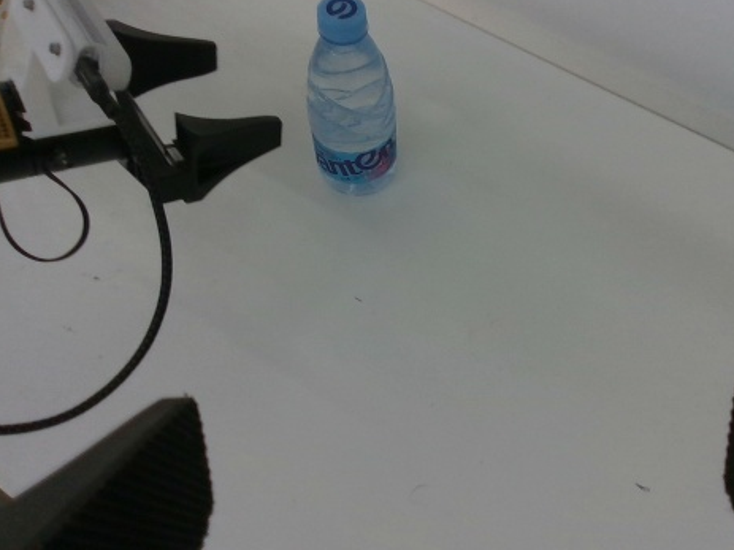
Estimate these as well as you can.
Question: In this wrist-cam shot, is the bottle at pixel (351, 95) on the left or the right side of the fingers? Tell me briefly.
Answer: Left!

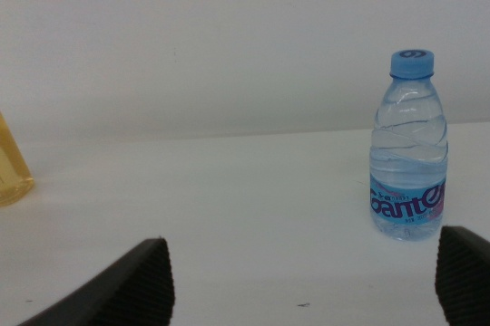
Question: In this wrist-cam shot, is the blue cap at pixel (412, 62) on the left or the right side of the fingers? Tell me briefly.
Answer: Right!

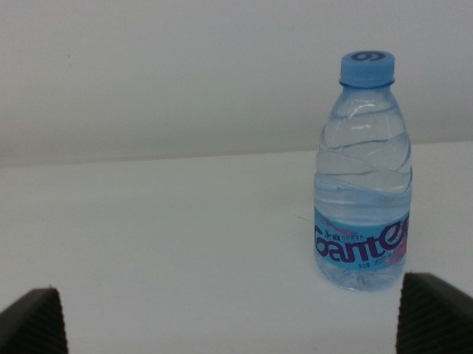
Question: In this wrist-cam shot, is the bottle at pixel (363, 181) on the left or the right side of the fingers? Tell me briefly.
Answer: Right!

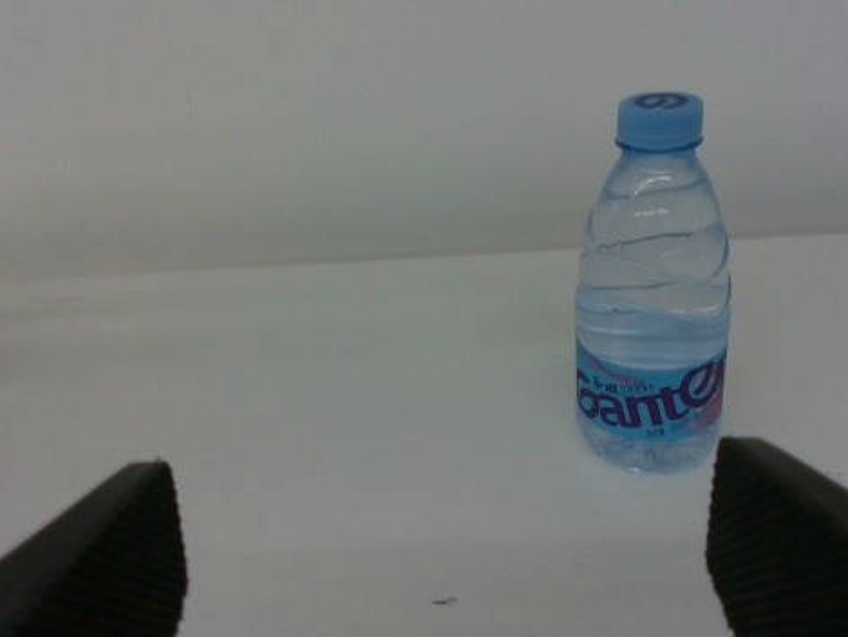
Question: In this wrist-cam shot, is the bottle at pixel (653, 299) on the left or the right side of the fingers? Tell me briefly.
Answer: Right!

